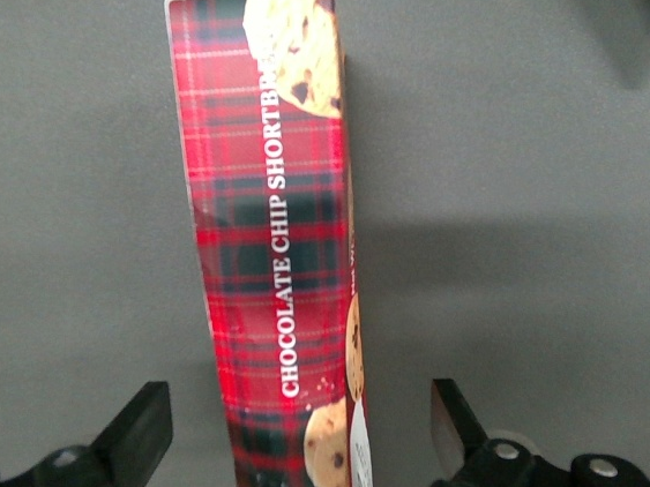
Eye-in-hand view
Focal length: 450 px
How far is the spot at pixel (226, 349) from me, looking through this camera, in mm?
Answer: 118 millimetres, roughly.
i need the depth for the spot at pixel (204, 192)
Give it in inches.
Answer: 4.3 inches from the camera.
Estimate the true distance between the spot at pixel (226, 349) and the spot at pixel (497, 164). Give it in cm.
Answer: Somewhere around 14.2 centimetres.
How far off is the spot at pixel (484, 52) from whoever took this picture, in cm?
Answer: 18.6 centimetres or so.
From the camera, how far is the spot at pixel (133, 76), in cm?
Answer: The depth is 18.9 centimetres.
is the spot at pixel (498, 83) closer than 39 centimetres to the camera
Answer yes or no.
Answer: Yes.
